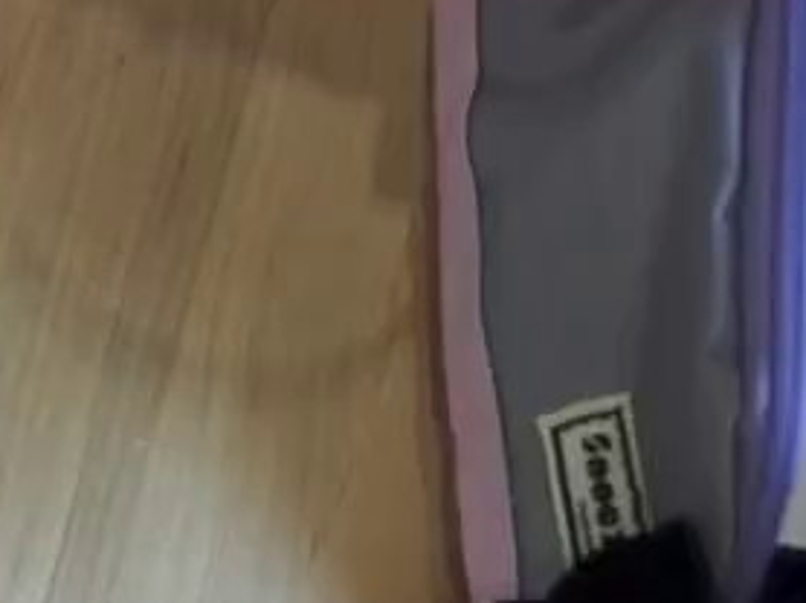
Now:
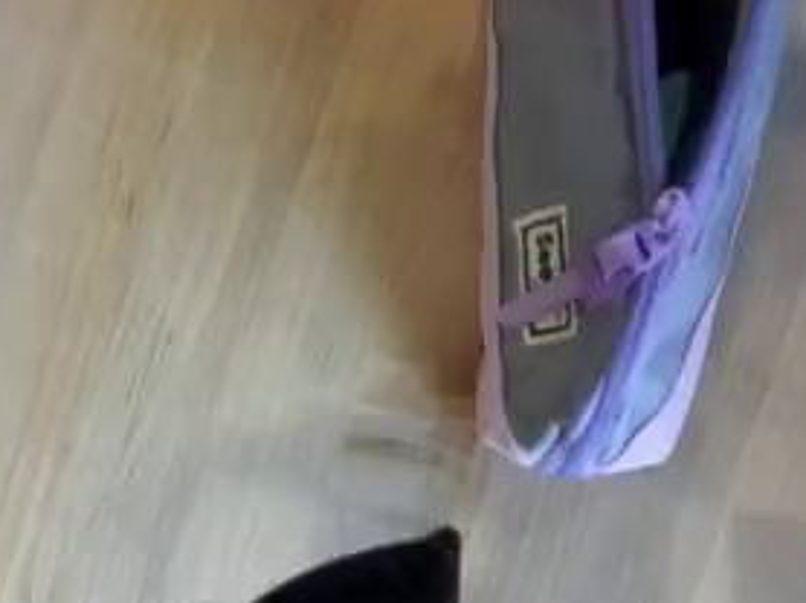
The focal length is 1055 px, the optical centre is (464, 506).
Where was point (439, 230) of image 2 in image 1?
[372, 465]
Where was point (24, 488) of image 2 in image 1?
out of view
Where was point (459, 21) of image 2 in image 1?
[363, 193]
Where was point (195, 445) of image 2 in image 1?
out of view
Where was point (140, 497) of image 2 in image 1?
out of view
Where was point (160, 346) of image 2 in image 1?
out of view
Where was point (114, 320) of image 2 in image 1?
out of view
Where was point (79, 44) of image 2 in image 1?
out of view
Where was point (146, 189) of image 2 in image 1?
out of view
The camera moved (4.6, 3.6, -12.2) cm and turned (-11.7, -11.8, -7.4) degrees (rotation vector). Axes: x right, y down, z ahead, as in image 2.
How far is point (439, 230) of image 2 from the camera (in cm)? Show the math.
Match in image 1: (372, 465)
Lens distortion: small
Without the rotation = (372, 465) rotated by (11.7, 11.8, 7.4) degrees = (611, 246)
Parallax in x = 611 - 439 = 172 px
Pixels from centre = 611 - 464 = 147 px
Depth = (focal length * move right - pixels from centre * move ahead) / parallax = (1055 * 4.6 - 147 * (-12.2)) / 172 = (4853 - (-1793.4)) / 172 = 6646.4 / 172 = 38.6 cm
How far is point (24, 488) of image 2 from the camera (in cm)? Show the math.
Match in image 1: out of view, so can't triangulate
Depth ≈ 38.9 cm
